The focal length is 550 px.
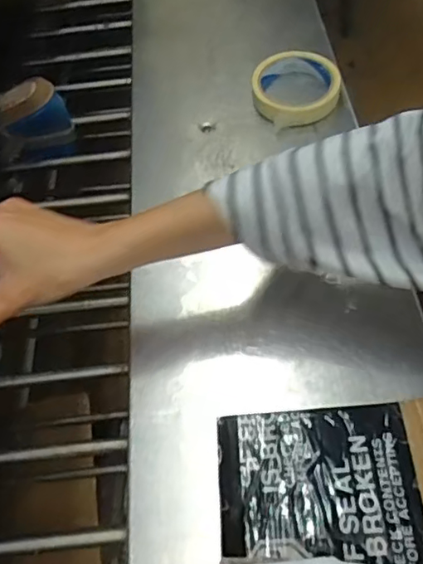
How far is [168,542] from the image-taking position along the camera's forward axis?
0.385 m

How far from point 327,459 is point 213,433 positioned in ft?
0.267

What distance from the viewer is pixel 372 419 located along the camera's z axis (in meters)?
0.406

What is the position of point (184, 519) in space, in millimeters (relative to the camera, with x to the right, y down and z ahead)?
(-18, 157, 392)

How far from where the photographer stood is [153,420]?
1.393ft

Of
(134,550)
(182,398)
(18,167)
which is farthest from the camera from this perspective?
(18,167)

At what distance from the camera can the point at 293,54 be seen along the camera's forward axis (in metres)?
0.595

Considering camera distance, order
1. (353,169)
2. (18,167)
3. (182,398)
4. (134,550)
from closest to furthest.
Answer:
(353,169) < (134,550) < (182,398) < (18,167)

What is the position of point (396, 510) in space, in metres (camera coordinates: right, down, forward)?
(0.120, 0.146, 0.373)

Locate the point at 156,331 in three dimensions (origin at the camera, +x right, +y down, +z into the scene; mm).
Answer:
(-49, 43, 501)

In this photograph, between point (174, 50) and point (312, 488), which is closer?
point (312, 488)

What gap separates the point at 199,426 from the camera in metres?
0.419

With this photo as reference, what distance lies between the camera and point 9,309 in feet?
1.253

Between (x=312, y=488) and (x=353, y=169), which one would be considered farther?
(x=312, y=488)

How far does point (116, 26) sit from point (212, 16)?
0.579 feet

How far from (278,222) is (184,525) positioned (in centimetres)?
21.1

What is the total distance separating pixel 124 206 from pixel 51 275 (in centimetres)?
24.4

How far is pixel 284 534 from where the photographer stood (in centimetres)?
37.3

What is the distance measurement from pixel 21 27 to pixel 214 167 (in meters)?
0.504

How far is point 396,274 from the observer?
36.5cm

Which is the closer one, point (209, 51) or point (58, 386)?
point (209, 51)

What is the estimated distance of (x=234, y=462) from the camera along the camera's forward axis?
40.3 centimetres

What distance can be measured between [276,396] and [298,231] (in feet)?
0.434
